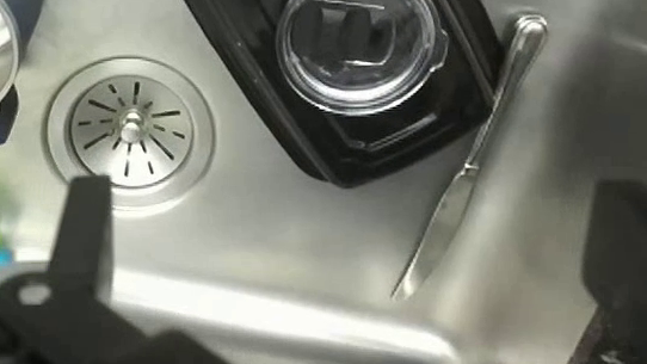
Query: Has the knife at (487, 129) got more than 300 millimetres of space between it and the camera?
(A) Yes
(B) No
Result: (A) Yes
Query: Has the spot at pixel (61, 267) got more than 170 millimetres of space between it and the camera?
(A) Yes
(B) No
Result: (B) No
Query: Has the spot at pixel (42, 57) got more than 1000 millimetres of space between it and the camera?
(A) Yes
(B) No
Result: (B) No
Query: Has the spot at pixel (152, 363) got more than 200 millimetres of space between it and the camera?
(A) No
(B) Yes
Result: (A) No
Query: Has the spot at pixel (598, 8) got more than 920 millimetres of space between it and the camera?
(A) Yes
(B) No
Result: (B) No
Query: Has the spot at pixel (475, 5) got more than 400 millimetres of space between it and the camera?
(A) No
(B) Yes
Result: (B) Yes
